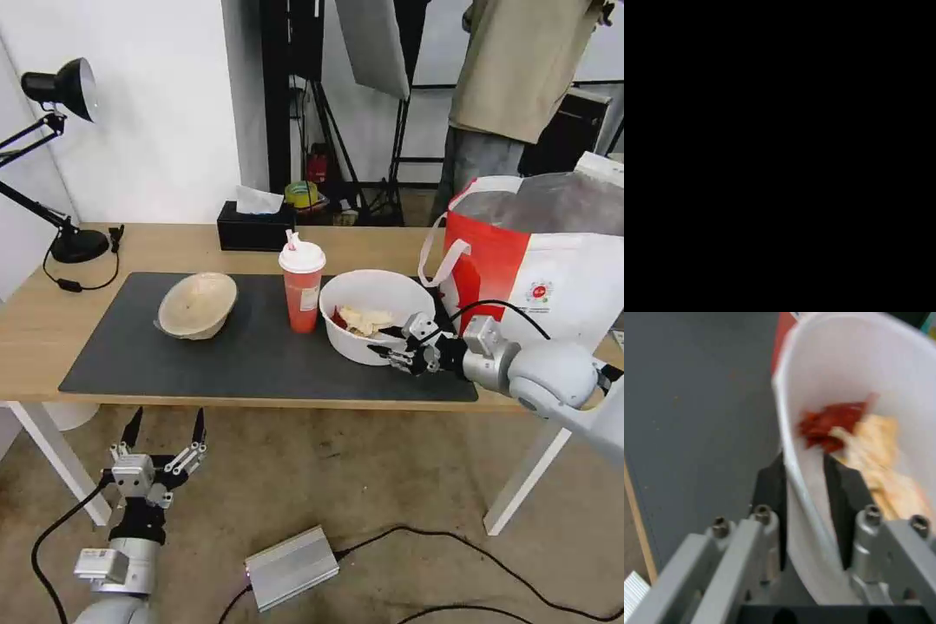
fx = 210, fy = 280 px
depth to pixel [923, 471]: 0.20 m
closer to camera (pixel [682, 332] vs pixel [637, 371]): pixel [637, 371]
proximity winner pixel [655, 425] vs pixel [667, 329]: pixel [655, 425]
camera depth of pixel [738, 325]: 0.29 m
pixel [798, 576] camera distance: 0.17 m
